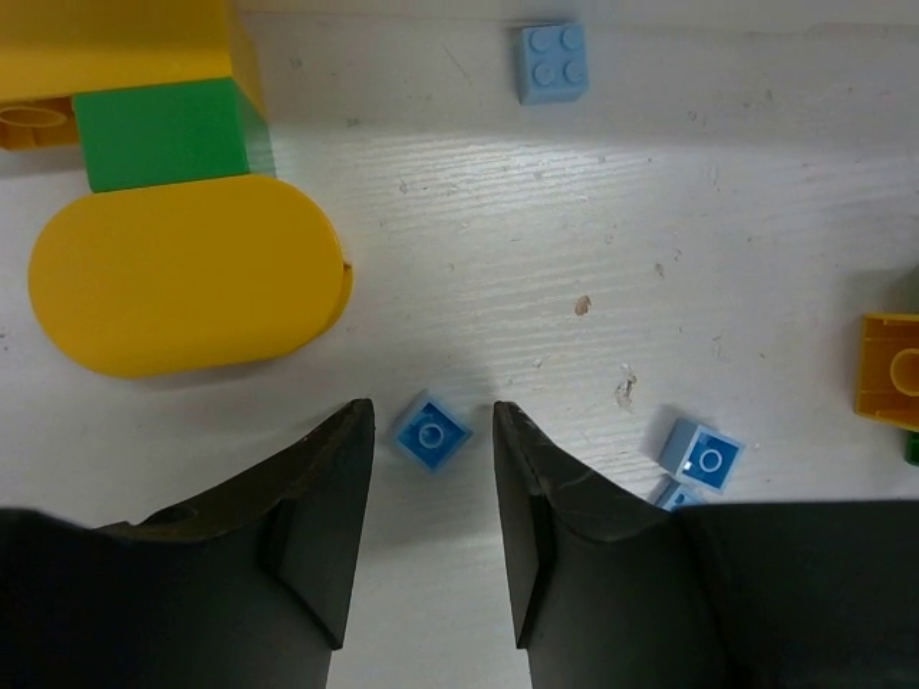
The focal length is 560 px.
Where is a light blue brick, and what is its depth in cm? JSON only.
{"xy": [552, 63], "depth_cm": 14.0}
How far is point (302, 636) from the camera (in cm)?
8.1
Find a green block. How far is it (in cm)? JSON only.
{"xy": [165, 132], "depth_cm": 11.1}
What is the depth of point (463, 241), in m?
0.151
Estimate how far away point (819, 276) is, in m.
0.165
